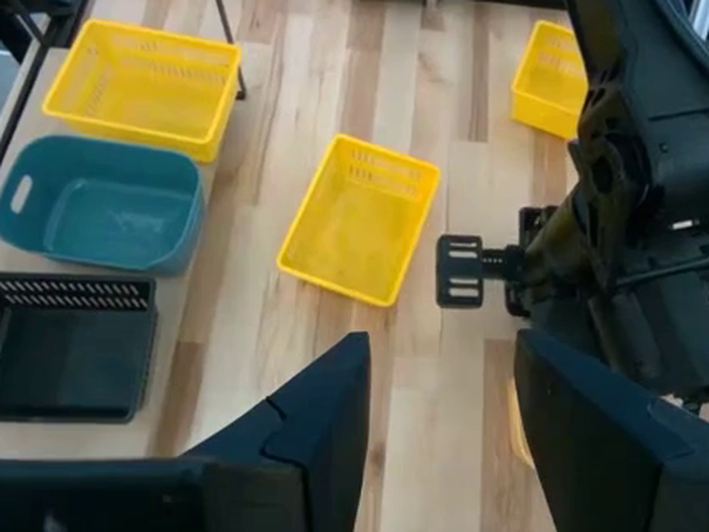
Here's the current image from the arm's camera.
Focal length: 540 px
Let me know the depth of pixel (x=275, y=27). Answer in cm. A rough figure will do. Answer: Seen from the camera, pixel (x=275, y=27) lies at a depth of 67 centimetres.
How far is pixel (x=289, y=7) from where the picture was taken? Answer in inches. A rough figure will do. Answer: Relative to the camera, pixel (x=289, y=7) sits at a depth of 27 inches.
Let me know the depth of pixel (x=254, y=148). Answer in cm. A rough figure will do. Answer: Looking through the camera, pixel (x=254, y=148) is about 60 centimetres away.
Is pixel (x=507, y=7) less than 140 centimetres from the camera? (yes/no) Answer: Yes.
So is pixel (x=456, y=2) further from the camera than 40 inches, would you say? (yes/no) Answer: No.
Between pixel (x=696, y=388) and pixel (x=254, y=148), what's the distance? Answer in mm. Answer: The segment joining pixel (x=696, y=388) and pixel (x=254, y=148) has a length of 487 millimetres.
